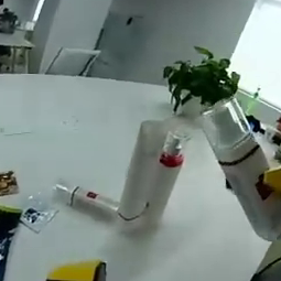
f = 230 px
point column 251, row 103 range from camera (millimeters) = 1675
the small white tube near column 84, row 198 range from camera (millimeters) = 364
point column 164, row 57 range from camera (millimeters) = 2973
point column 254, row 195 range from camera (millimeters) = 152
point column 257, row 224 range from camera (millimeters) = 159
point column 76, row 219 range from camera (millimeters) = 351
